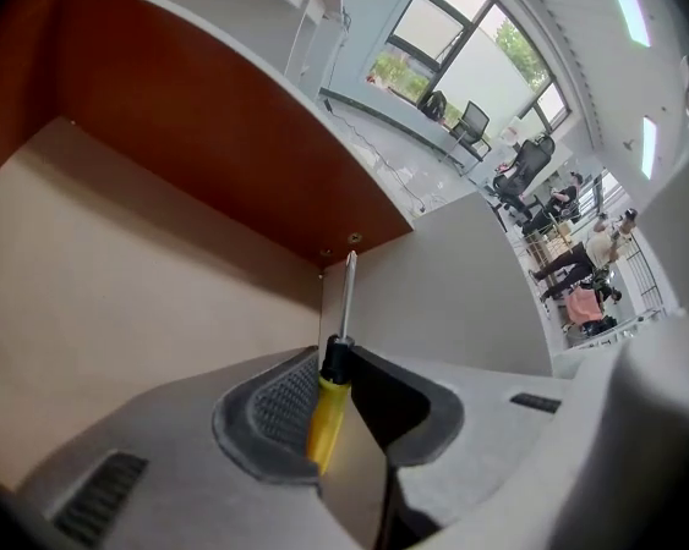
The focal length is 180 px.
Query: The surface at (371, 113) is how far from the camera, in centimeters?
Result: 203 cm
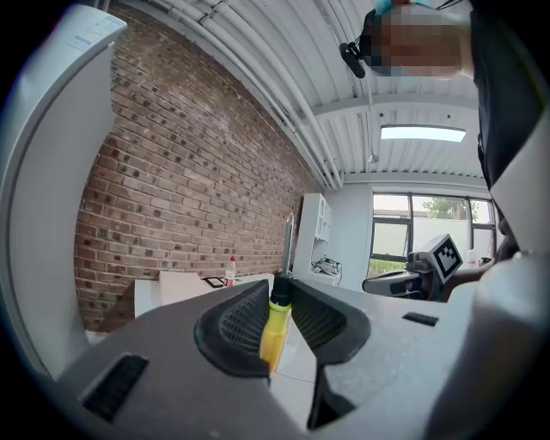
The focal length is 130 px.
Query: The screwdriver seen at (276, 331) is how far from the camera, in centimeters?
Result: 9 cm
